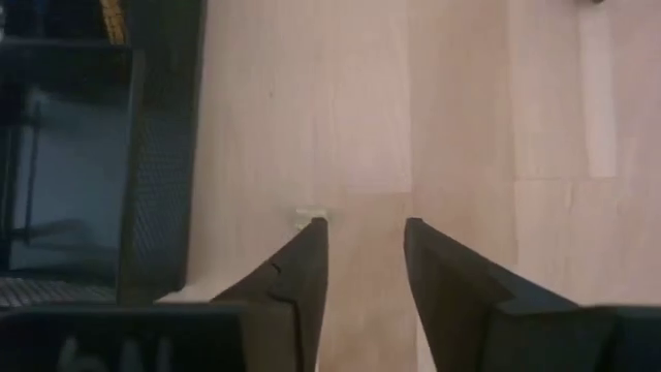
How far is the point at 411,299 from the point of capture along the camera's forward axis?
0.15 m

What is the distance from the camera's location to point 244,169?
16.4 centimetres

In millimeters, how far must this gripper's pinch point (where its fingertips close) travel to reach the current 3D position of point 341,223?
50

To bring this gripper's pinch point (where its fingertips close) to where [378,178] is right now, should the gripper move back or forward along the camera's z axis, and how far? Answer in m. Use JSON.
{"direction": "forward", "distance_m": 0.050}

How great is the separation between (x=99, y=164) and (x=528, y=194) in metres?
0.21

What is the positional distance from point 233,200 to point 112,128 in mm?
74

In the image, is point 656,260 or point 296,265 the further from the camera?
point 656,260

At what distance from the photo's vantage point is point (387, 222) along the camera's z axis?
0.16 meters

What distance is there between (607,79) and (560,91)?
0.02 metres

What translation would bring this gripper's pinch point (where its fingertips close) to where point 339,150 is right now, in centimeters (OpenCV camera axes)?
(-0.5, -3.5, 5.2)

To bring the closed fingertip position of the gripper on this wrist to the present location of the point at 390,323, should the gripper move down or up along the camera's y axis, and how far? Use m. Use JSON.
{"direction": "down", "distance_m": 0.046}

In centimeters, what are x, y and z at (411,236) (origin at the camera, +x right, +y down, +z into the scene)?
(2.4, 1.5, 9.5)

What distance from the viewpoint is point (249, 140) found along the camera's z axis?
0.540ft

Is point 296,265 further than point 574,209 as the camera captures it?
No

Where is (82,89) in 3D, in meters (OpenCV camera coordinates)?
(-0.123, -0.048, 0.166)

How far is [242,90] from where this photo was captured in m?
0.17

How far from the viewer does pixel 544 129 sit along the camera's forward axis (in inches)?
6.05

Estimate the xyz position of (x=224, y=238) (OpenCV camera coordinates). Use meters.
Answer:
(-0.051, 0.026, 0.163)

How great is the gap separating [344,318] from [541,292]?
109 mm

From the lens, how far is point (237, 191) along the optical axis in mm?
164

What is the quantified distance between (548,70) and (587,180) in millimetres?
54

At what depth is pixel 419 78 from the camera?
159 mm

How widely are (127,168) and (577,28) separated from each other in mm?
202

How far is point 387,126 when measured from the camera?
0.523ft

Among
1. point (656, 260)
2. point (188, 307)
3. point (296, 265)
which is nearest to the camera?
point (188, 307)

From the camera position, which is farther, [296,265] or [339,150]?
[339,150]

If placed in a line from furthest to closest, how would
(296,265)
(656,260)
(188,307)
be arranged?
(656,260) > (296,265) > (188,307)
